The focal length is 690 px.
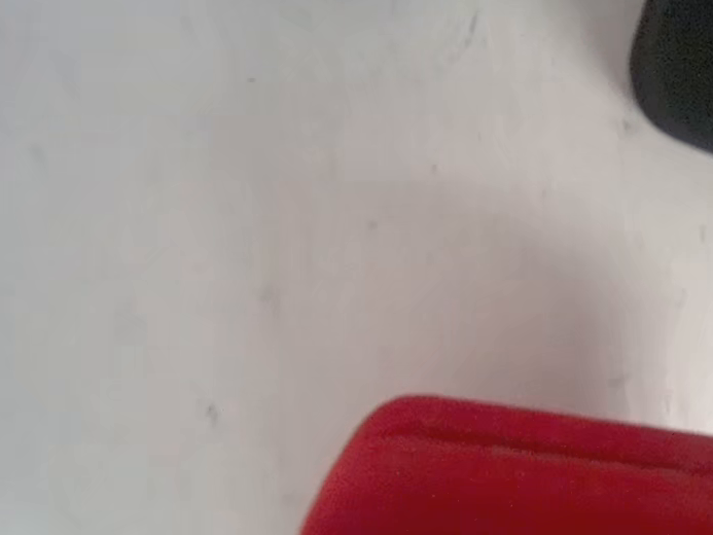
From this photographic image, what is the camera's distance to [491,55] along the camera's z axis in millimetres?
96

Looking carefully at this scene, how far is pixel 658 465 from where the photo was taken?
7.6 cm

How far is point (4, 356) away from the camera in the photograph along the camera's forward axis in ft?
0.40

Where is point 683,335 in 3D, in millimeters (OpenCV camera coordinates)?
(50, 10, 96)

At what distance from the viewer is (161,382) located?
11.8 cm

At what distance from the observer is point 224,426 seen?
11.7cm

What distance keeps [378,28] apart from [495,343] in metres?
0.05

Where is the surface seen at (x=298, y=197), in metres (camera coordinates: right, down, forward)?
(-0.007, -0.009, 0.107)

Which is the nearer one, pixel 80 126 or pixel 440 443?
pixel 440 443

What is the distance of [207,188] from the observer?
110mm

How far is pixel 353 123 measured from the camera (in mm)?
103

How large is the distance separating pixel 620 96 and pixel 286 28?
0.156 ft

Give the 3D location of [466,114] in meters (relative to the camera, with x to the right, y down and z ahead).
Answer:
(0.017, -0.020, 0.098)

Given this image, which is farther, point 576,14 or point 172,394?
point 172,394

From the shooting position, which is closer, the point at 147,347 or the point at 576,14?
the point at 576,14

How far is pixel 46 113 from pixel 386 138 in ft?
0.16

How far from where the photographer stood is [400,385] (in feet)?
0.36

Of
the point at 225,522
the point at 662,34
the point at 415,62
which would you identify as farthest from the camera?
the point at 225,522

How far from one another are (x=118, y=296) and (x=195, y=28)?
40mm

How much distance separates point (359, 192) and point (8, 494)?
0.255ft

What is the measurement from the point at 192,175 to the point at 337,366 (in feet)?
0.11

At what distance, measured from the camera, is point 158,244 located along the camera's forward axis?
0.372 feet

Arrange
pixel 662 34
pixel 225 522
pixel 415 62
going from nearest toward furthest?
pixel 662 34 < pixel 415 62 < pixel 225 522
